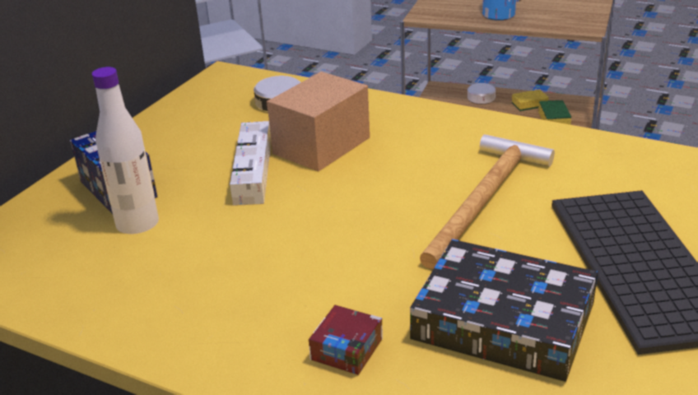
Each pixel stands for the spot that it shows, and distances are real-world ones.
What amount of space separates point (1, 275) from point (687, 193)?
0.942 meters

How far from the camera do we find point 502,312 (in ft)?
3.083

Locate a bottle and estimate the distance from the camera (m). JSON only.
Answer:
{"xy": [123, 159], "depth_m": 1.125}

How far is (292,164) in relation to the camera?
132.8 centimetres

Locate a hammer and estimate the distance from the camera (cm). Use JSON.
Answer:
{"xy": [485, 189], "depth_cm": 119.6}

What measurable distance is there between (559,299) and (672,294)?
15.2 centimetres

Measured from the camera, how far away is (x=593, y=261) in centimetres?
106.4

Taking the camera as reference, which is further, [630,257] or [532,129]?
[532,129]

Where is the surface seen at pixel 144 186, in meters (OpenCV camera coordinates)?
(-0.278, -0.015, 1.163)

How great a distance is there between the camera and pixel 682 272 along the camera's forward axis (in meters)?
1.032

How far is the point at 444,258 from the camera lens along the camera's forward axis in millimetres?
1026

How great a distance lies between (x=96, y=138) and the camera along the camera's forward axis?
1125mm

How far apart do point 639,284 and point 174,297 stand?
0.564 meters

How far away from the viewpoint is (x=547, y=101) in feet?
8.291

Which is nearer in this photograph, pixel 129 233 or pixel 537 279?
pixel 537 279

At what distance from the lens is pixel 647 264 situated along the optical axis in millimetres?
1052

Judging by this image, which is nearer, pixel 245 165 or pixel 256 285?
pixel 256 285

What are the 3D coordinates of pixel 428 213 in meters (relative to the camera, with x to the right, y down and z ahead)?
(0.111, 0.022, 1.195)

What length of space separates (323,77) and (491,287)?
529 mm
